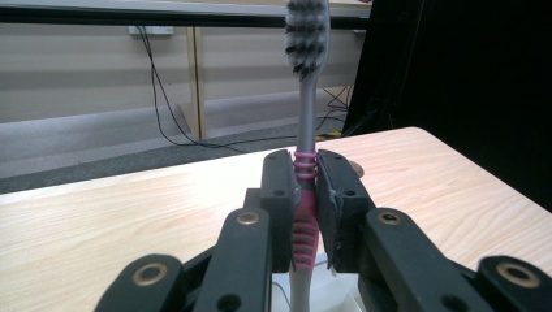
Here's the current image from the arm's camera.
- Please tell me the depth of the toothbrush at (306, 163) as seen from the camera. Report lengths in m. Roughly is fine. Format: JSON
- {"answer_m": 0.10}
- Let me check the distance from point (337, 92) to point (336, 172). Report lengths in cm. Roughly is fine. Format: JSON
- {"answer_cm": 209}
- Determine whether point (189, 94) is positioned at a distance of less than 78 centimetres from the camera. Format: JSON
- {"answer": false}
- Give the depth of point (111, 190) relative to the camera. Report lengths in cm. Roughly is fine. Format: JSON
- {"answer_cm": 37}
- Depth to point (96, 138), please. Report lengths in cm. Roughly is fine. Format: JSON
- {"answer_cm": 142}
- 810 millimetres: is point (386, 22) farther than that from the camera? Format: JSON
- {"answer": true}
